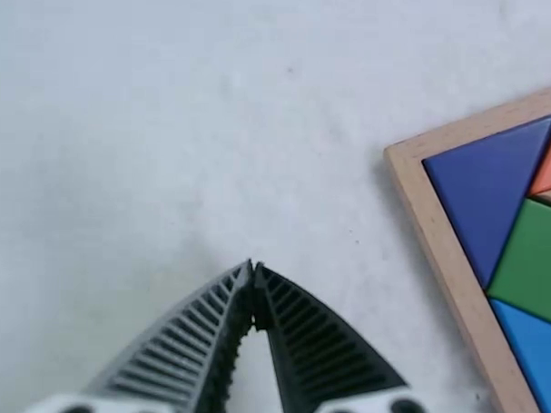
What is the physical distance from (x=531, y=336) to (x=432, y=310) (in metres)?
0.029

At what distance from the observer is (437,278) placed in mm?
140

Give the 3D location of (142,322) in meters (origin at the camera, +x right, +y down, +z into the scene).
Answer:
(-0.049, 0.043, 0.154)

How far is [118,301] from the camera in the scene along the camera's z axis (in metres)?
0.156

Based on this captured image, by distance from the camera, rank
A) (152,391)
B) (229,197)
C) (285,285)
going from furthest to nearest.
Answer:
1. (229,197)
2. (285,285)
3. (152,391)

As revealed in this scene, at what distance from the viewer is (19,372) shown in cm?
15.7

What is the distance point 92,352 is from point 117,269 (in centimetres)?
3.2

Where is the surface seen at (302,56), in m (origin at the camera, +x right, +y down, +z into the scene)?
(0.011, -0.058, 0.160)

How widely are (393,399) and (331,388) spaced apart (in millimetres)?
13

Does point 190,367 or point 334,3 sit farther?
point 334,3

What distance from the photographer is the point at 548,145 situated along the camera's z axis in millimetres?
137

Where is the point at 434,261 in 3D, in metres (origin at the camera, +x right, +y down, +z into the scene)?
(0.052, 0.018, 0.138)

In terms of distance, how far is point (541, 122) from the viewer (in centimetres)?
13.7

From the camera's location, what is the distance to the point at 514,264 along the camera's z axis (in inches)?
5.25

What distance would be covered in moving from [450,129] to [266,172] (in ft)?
0.216

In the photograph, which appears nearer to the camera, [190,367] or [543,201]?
[190,367]

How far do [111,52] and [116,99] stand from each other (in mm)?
21

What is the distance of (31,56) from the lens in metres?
0.174

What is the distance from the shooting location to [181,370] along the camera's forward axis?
0.303 feet

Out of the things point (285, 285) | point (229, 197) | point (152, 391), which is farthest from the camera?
point (229, 197)

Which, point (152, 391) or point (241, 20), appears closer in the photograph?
point (152, 391)

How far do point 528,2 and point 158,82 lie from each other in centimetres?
14.3

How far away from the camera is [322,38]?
160 mm
